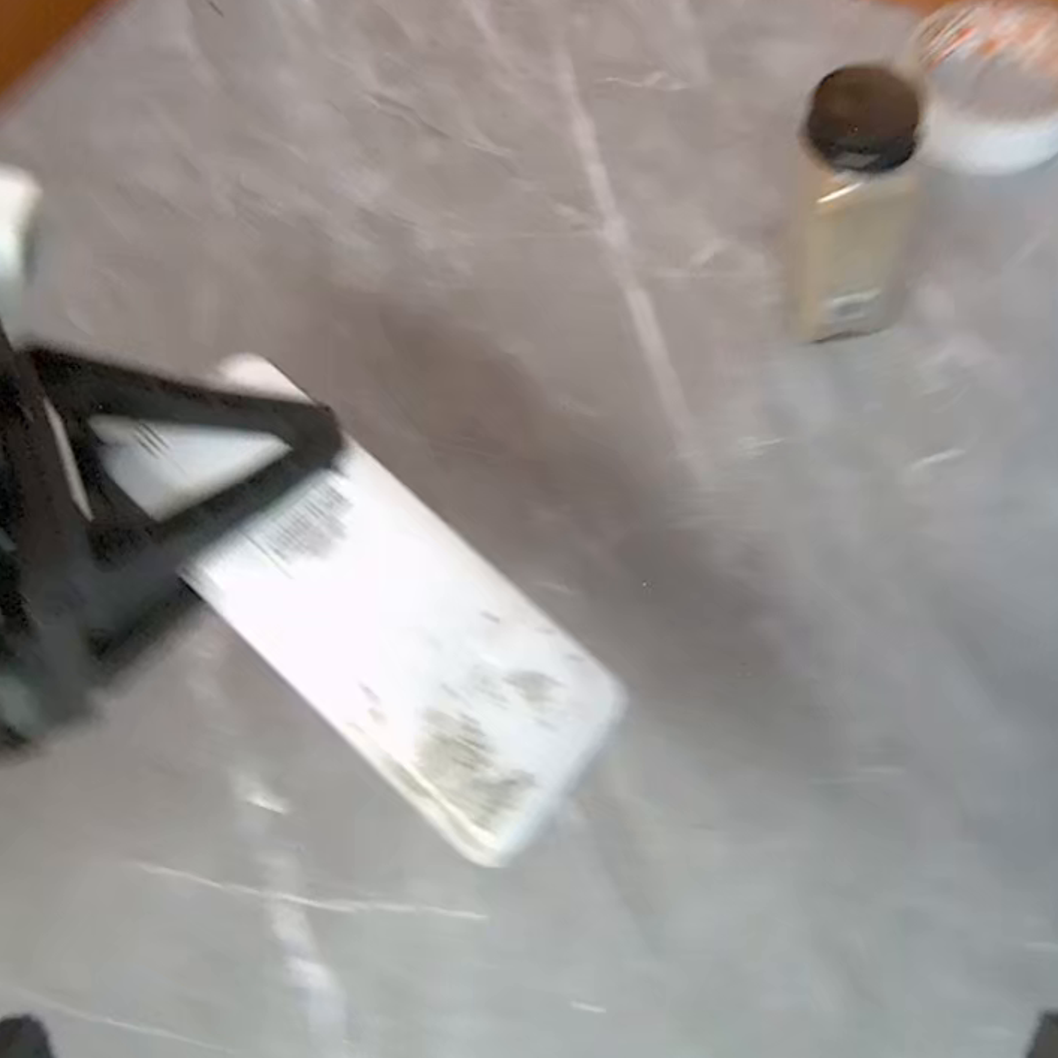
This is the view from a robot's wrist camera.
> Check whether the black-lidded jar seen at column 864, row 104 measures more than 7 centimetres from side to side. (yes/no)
No
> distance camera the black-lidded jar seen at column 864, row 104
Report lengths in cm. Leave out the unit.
38.4
